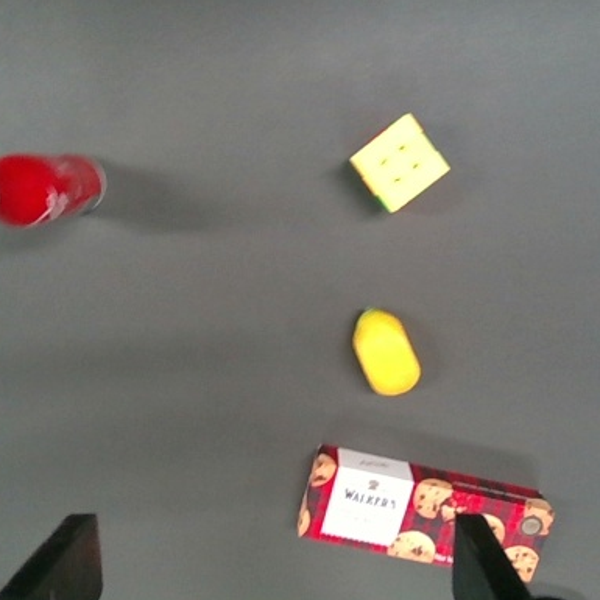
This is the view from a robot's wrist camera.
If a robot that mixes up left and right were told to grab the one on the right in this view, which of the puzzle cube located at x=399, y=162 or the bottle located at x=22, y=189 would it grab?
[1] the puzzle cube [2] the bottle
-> [2]
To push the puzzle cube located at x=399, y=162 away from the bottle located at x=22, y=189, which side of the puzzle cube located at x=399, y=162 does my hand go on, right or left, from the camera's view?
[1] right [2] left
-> [2]
